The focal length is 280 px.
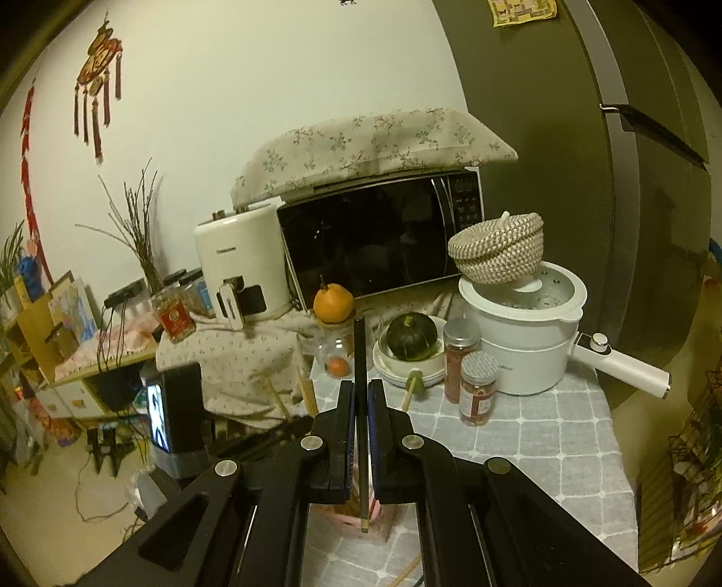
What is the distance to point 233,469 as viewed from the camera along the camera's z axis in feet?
0.21

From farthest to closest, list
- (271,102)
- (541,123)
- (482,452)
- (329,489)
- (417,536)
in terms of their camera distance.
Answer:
(271,102)
(541,123)
(482,452)
(417,536)
(329,489)

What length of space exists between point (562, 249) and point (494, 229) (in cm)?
32.3

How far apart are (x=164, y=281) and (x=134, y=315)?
1.102 feet

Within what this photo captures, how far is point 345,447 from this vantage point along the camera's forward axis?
7.9 cm

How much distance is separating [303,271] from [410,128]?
37.5cm

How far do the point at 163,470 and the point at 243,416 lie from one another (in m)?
0.67

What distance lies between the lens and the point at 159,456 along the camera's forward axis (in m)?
0.13

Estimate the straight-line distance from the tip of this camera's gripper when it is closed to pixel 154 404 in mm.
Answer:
149

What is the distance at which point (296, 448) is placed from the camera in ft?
0.25

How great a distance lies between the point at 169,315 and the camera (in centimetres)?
64.6

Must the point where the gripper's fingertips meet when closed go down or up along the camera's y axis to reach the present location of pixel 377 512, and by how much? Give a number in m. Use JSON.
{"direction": "down", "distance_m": 0.171}

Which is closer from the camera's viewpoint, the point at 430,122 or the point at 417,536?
the point at 417,536

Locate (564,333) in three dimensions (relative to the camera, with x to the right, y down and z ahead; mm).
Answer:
(307, 23, 343)

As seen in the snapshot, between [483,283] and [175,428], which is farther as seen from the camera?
[483,283]

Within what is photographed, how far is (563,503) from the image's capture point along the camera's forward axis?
0.787 ft

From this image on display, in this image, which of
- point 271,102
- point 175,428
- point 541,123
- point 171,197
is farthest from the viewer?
point 171,197

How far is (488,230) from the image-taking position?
0.39m

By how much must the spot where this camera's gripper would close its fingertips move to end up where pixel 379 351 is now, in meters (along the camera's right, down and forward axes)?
(0.030, 0.028, 0.400)

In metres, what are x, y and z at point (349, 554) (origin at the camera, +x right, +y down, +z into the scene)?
(-0.018, 0.309, 0.265)

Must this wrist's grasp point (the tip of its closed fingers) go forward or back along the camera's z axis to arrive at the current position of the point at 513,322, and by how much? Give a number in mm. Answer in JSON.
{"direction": "forward", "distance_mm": 227}

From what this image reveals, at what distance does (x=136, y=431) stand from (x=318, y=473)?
121.9cm

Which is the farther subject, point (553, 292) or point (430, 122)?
point (430, 122)

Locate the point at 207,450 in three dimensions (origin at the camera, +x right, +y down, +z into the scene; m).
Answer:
(-0.099, 0.084, 0.143)

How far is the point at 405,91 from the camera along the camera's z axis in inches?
26.23

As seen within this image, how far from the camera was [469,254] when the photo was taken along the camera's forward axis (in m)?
0.40

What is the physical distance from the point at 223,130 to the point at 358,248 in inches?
24.86
